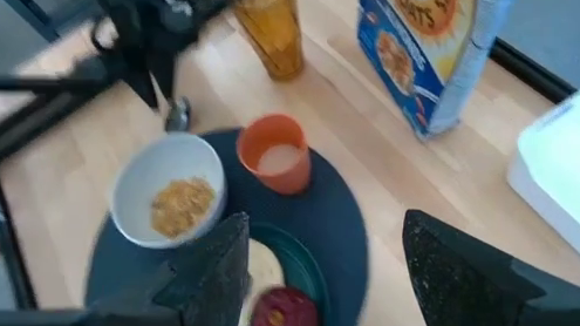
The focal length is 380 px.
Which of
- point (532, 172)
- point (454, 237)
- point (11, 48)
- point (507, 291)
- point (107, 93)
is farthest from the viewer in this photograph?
point (11, 48)

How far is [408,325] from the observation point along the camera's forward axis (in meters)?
0.421

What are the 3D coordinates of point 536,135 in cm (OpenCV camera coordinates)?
(27.1, -3.0, 41.8)

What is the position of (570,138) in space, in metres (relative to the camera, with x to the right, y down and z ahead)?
(0.341, -0.029, 0.462)

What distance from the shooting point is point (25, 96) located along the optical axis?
69.0 centimetres

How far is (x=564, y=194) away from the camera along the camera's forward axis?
1.438ft

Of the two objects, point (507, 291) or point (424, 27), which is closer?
point (507, 291)

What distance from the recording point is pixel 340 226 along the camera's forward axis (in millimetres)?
479

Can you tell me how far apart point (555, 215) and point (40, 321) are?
483 millimetres

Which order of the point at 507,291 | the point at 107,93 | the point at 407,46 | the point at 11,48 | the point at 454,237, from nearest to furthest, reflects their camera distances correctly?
the point at 507,291, the point at 454,237, the point at 407,46, the point at 107,93, the point at 11,48

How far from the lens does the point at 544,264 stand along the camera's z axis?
418 mm

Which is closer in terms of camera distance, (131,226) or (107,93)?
(131,226)

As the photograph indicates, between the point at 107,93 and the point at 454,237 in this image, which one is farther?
the point at 107,93

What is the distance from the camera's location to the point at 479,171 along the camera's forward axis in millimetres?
476

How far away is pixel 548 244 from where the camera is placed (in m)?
0.426

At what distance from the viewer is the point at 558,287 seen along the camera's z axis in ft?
0.204

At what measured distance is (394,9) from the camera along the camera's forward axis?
0.458 m

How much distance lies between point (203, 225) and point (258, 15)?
270 mm

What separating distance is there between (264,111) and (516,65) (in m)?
0.355

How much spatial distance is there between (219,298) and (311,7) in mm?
653

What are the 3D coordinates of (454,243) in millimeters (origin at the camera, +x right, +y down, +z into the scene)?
(35, 17, 80)

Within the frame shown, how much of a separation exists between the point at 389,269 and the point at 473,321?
1.307ft

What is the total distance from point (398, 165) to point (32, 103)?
0.638 metres
